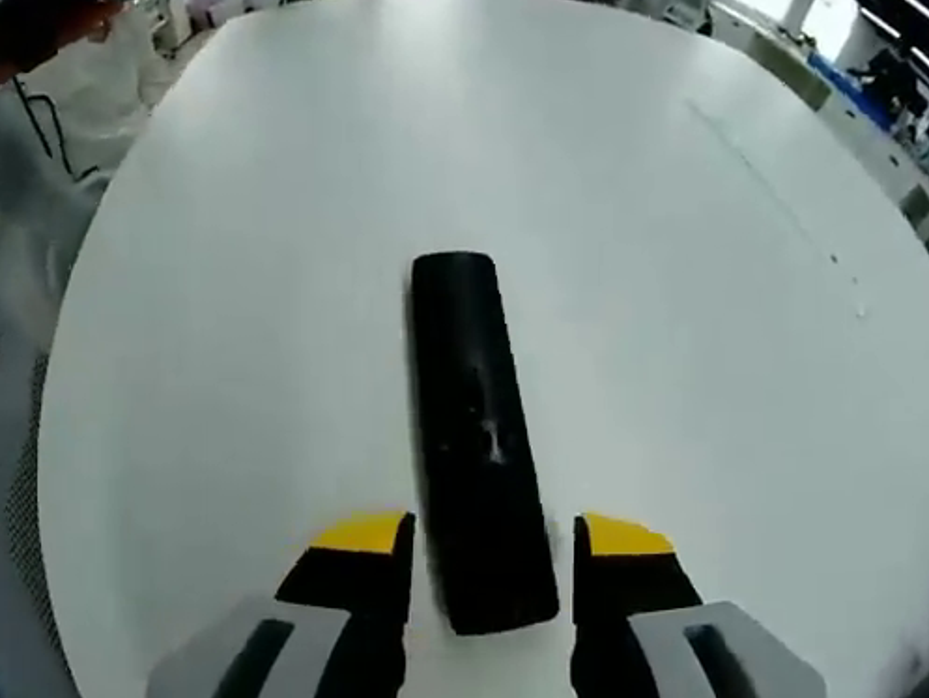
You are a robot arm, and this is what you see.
Is the black remote control more than 0.7 in wide, edge to edge? -> yes
which is deeper the black remote control or the white table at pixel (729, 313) -> the white table
